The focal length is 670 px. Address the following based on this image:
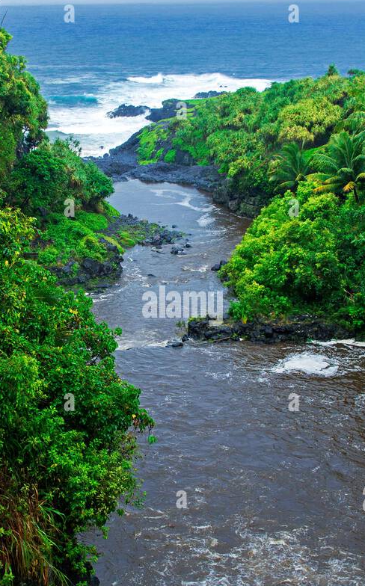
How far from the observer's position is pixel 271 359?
86.4 ft

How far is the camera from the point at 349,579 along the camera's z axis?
13928 mm

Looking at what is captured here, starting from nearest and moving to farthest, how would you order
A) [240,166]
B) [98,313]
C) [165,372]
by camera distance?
[165,372] < [98,313] < [240,166]

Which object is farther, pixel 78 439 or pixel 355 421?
pixel 355 421

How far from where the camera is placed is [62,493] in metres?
12.1

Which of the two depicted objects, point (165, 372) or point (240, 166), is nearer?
point (165, 372)

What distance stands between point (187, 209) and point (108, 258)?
50.7 feet

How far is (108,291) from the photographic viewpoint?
35.6 meters

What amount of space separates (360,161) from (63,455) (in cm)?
2571

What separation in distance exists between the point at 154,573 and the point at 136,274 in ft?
81.9

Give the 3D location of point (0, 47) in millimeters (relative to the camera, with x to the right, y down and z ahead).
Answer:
(-9679, -12999, 36772)

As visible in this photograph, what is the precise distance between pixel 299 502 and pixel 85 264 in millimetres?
22919

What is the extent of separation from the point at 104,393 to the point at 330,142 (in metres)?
26.0

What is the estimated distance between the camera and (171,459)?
63.7ft

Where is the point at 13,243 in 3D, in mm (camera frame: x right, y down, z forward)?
(-2749, -799, 10999)

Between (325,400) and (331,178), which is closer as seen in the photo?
(325,400)

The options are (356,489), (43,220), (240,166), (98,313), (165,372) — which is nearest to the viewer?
(356,489)

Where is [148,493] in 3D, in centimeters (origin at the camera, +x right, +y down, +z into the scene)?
(-91, 534, 1755)

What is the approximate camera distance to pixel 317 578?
14.0 metres

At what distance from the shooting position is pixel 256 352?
89.4 ft

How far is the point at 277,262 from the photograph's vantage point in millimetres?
29560

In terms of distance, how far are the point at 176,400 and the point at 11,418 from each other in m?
13.1

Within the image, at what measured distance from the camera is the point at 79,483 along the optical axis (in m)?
11.9
